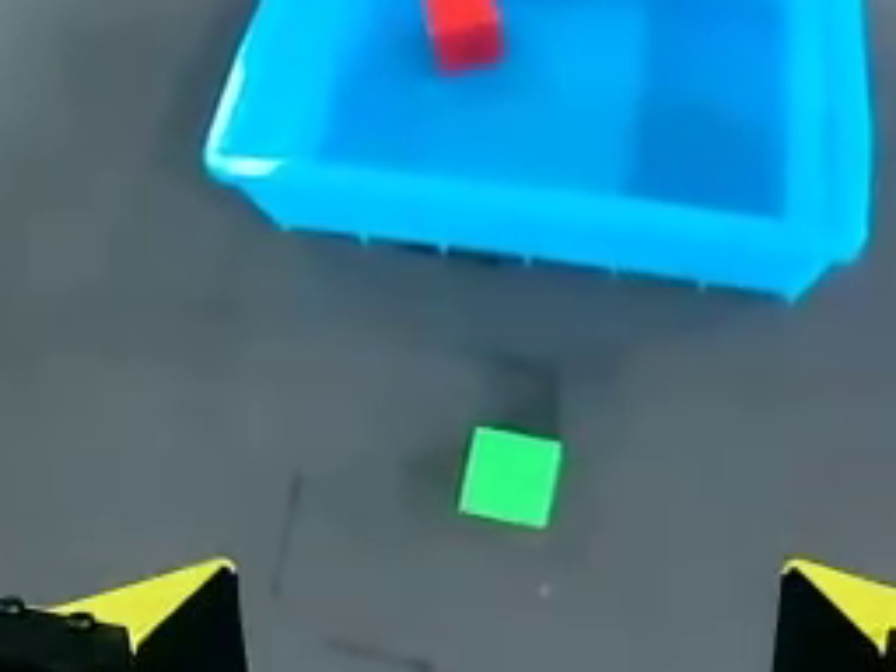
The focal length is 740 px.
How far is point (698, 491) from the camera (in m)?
0.269
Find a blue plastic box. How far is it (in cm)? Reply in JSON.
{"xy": [670, 117], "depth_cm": 30.7}
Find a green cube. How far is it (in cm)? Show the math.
Pixel: (509, 467)
Edge pixels: (465, 468), (554, 486)
Apparent size = sqrt((554 - 465)**2 + (486 - 468)**2) = 91 px
Real size ~ 3.1 cm
Depth = focal length * real size / apparent size = 740 * 3.1 / 91 = 25.2 cm
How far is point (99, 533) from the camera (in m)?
0.274
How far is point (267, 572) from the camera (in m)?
0.271
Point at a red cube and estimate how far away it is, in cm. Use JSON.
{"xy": [460, 8], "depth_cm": 29.3}
